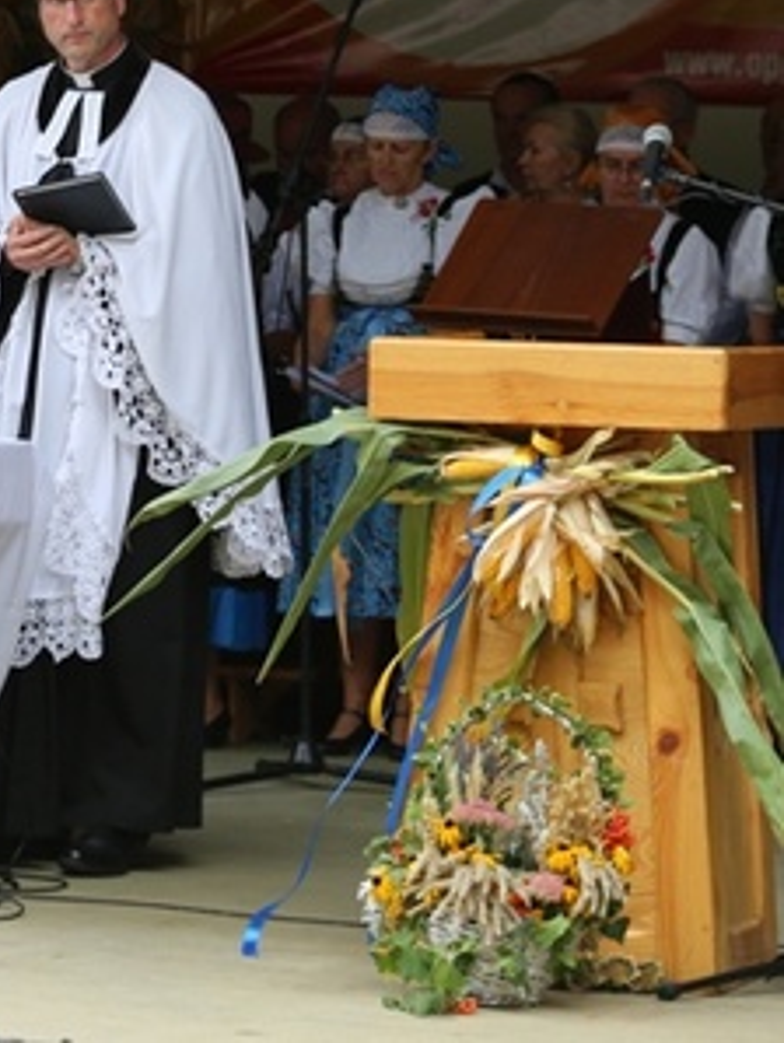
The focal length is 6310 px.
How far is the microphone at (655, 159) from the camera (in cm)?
1027.2
